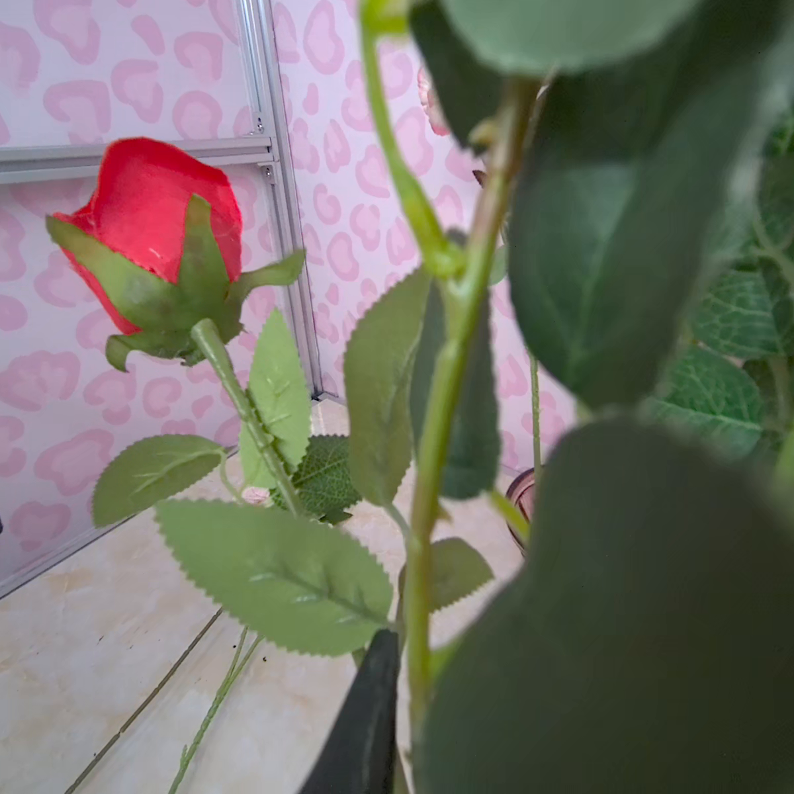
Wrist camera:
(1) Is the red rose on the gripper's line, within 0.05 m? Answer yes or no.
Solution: no
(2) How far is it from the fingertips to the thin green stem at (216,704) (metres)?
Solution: 0.404 m
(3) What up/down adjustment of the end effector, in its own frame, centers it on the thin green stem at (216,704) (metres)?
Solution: 0.313 m down
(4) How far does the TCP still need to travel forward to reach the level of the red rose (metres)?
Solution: 0.084 m
